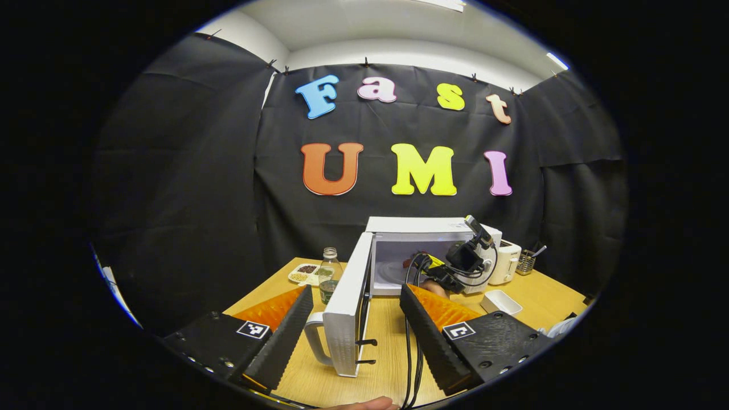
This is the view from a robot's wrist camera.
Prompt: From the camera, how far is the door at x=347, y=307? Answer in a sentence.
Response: The camera is 13.8 centimetres from the door at x=347, y=307.

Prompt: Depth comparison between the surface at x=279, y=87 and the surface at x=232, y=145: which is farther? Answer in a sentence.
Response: My answer is the surface at x=279, y=87.

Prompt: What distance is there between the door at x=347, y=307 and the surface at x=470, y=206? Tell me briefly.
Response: Estimated: 88.3 centimetres.

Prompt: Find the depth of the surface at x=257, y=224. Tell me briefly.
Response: Roughly 77.5 centimetres from the viewpoint.

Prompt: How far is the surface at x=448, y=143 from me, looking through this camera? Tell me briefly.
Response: Somewhere near 83.5 centimetres.

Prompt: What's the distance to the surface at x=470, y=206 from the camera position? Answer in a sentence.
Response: I'd say 81.4 centimetres.

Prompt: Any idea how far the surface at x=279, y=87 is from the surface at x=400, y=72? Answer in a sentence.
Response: That's roughly 75.8 centimetres.

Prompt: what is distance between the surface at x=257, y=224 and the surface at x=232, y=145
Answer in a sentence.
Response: I get 44.2 centimetres.

